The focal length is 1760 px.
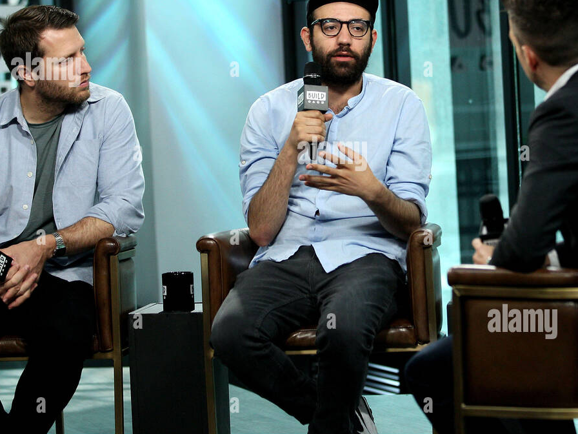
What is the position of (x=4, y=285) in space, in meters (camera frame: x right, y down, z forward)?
(-0.85, 0.20, 5.31)

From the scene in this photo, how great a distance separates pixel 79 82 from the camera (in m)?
5.79

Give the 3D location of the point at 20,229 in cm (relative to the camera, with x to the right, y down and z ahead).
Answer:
(-87, 4, 571)

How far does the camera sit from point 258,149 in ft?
19.0

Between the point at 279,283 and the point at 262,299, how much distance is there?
0.17 m

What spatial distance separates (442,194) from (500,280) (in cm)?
549

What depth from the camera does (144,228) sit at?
9.13m

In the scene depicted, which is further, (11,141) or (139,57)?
(139,57)

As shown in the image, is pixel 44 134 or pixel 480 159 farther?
pixel 480 159

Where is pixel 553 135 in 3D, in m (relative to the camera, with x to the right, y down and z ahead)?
(0.57, -0.18, 3.75)

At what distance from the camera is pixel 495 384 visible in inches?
154

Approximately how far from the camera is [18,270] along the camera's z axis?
533 centimetres

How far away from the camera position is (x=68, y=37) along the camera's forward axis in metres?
5.83

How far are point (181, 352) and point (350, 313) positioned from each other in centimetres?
96

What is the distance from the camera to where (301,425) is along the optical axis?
7.08 metres

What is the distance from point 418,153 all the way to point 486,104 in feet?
11.4

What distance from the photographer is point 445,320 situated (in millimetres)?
9439

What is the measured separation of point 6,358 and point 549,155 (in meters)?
2.26

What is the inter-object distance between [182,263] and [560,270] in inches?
216

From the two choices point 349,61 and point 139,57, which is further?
point 139,57

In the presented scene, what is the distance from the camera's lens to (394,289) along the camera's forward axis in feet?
17.4
